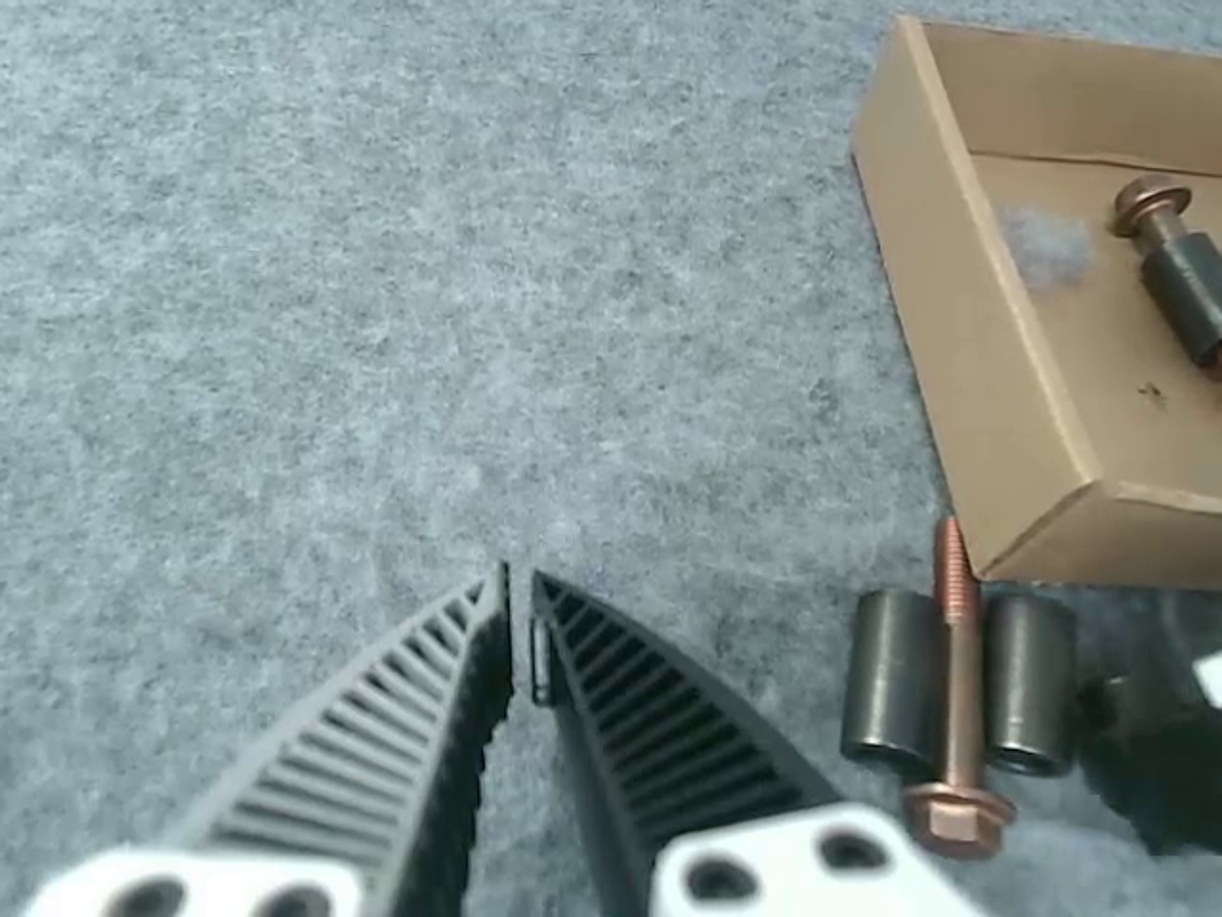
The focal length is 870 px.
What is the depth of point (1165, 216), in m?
0.233
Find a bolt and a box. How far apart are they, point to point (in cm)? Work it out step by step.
Bolt: pixel (1152, 201), depth ≈ 23.4 cm
Box: pixel (1075, 421), depth ≈ 15.2 cm
Gap across the image ≈ 9.1 cm
Depth gap = 23.4 - 15.2 = 8.2 cm
Total distance = √(gap across the image² + depth gap²) = √(9.1² + 8.2²) = 12.2 cm
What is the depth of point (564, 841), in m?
0.153
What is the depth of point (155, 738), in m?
0.155
